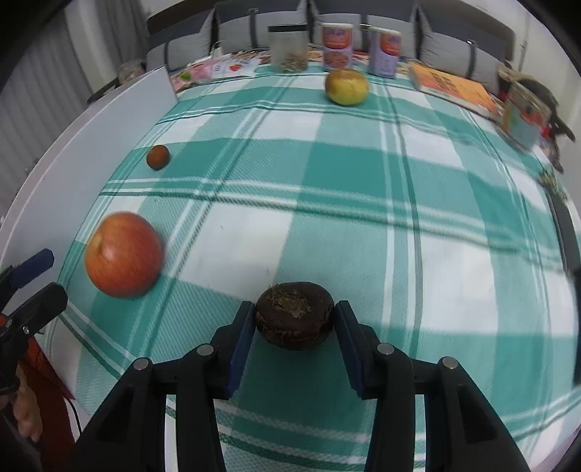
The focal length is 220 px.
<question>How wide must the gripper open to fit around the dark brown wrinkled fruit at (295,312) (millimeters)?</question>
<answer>around 40 millimeters</answer>
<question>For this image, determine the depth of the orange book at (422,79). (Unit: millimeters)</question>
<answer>around 294 millimeters</answer>
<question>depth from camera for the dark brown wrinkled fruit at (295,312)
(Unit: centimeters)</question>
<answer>around 11.1 centimeters</answer>
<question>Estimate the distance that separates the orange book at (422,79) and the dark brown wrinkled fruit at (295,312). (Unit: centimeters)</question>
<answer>around 48.9 centimeters</answer>
